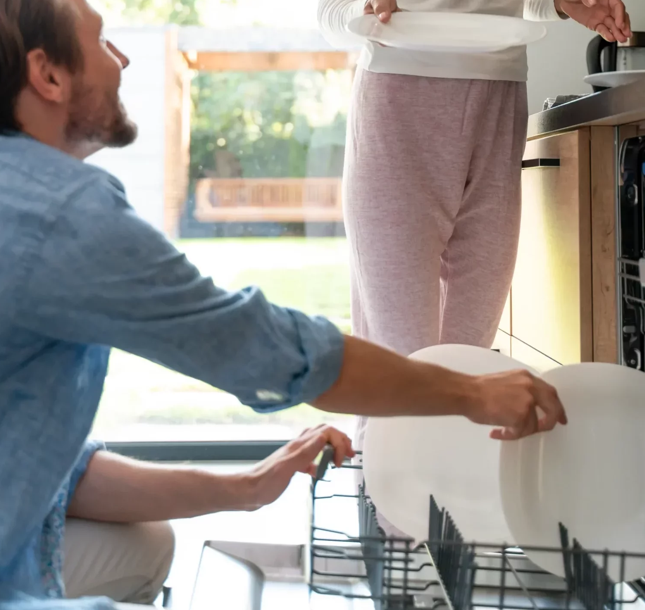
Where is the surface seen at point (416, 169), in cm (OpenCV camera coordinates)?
(15, -22, 149)

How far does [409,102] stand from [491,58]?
0.15 meters

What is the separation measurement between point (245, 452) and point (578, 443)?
1654 mm

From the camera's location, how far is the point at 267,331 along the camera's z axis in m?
0.83

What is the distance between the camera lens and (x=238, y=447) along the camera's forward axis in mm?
2655

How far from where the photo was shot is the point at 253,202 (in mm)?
2642

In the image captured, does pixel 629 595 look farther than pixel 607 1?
No

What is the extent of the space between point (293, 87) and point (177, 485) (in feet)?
5.42

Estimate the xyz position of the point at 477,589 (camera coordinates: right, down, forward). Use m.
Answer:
(0.22, 0.40, 1.29)

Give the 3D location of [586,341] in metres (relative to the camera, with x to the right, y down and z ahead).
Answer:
(0.42, 0.06, 1.47)

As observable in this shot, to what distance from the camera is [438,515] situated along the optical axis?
109cm

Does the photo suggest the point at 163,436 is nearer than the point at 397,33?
No

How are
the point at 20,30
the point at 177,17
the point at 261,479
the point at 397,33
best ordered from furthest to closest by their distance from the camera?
the point at 177,17 > the point at 397,33 > the point at 261,479 > the point at 20,30

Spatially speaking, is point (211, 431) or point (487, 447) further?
point (211, 431)

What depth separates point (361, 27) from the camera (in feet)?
4.40

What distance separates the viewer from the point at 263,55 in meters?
2.58

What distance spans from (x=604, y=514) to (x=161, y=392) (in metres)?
1.82

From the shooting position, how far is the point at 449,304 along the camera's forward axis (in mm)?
1579

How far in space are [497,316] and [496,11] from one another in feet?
1.66

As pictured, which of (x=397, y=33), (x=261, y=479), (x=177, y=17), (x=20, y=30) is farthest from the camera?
(x=177, y=17)

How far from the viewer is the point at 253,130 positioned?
8.59 ft

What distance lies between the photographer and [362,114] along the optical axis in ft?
4.96

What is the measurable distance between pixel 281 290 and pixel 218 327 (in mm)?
1863
